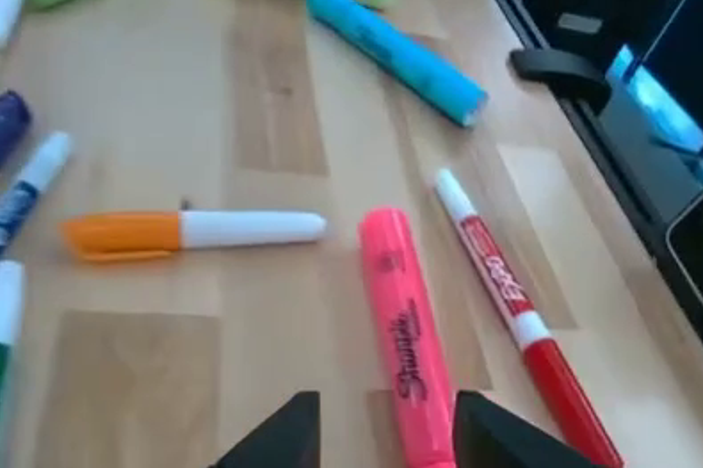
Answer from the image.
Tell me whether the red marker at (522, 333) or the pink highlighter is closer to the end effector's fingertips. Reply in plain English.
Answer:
That would be the pink highlighter.
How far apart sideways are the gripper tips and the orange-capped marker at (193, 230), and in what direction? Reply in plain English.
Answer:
From here, 58 mm left.
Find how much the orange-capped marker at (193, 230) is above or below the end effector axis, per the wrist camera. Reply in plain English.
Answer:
Move 18 mm up.
